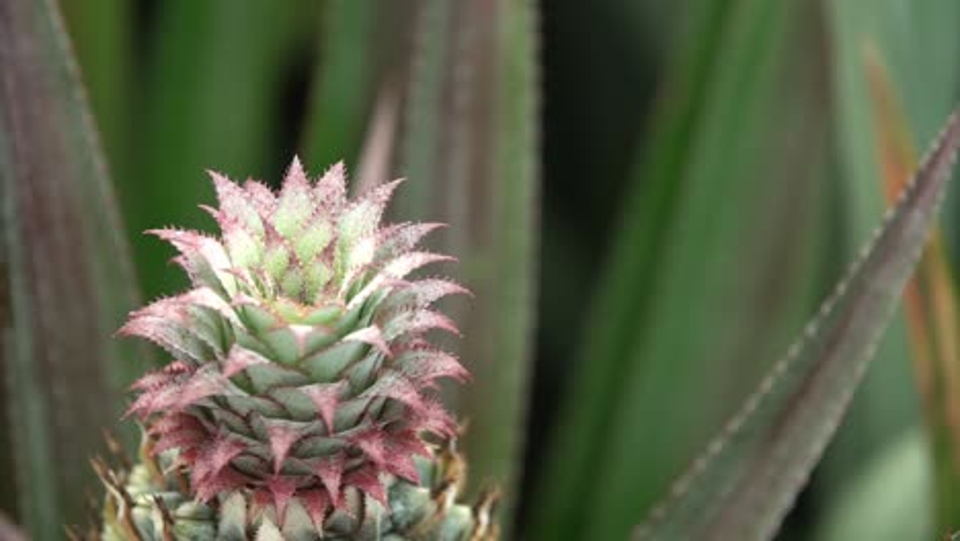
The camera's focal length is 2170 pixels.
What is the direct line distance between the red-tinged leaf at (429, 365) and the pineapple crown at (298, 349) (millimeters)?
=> 29 mm.
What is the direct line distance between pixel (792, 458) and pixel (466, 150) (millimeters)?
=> 131 mm.
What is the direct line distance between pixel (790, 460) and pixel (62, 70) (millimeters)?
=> 201 mm.
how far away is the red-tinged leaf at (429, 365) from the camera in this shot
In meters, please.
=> 0.448 m.
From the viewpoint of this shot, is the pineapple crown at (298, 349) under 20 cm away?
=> No.
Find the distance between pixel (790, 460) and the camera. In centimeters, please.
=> 50.9 cm.
